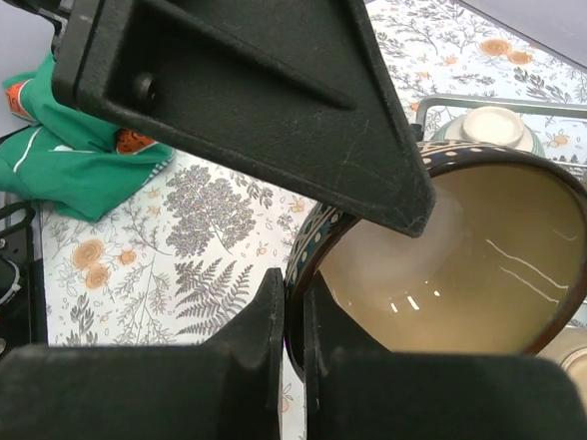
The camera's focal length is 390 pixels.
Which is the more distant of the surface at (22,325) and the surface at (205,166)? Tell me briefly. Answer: Looks like the surface at (205,166).
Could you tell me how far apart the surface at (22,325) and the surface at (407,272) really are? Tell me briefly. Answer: Around 0.43 m.
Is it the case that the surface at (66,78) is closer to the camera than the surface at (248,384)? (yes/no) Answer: No.
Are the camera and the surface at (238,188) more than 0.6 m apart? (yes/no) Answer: No.
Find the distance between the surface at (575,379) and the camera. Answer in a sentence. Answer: The depth is 0.21 m.
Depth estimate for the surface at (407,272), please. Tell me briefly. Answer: 0.17 m or so.
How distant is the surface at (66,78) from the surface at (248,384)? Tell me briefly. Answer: Roughly 0.06 m in a straight line.
